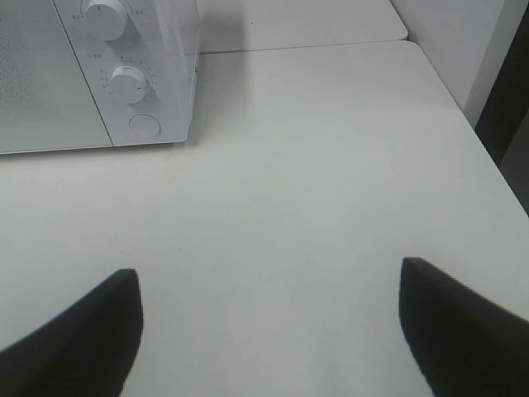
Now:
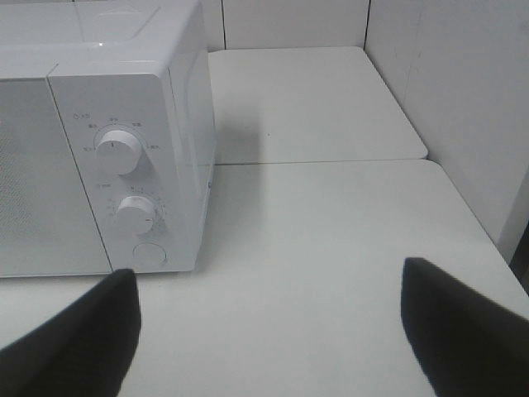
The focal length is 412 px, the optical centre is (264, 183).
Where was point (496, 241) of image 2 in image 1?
[463, 105]
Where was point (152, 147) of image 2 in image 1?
[137, 13]
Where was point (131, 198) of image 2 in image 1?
[121, 68]
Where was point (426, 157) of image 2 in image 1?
[406, 38]
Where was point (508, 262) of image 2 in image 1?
[474, 126]
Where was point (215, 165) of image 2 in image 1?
[200, 53]
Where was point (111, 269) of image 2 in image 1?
[111, 142]
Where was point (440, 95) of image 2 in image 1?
out of view
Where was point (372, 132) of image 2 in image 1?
[355, 17]
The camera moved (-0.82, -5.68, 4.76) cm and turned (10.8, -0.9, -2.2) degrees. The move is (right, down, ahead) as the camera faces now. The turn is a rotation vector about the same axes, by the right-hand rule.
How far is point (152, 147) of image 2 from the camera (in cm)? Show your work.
Match in image 1: (137, 13)
Lens distortion: small
With the camera's turn undone = (137, 13) rotated by (-10.8, 0.9, 2.2) degrees = (156, 95)
Disparity in y = 95 - 147 = -52 px
Pixels from centre = 95 - 183 = -88 px
Depth = (focal length · move down - pixels from centre · move ahead) / disparity = (412 · (-5.68) - (-88) · 4.76) / (-52) = (-2340.16 - (-418.88)) / (-52) = -1921.28 / (-52) = 36.9 cm
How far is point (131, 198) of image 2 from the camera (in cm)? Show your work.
Match in image 1: (121, 68)
Lens distortion: small
With the camera's turn undone = (121, 68) rotated by (-10.8, 0.9, 2.2) degrees = (136, 144)
Disparity in y = 144 - 198 = -54 px
Pixels from centre = 144 - 183 = -39 px
Depth = (focal length · move down - pixels from centre · move ahead) / disparity = (412 · (-5.68) - (-39) · 4.76) / (-54) = (-2340.16 - (-185.64)) / (-54) = -2154.52 / (-54) = 39.9 cm
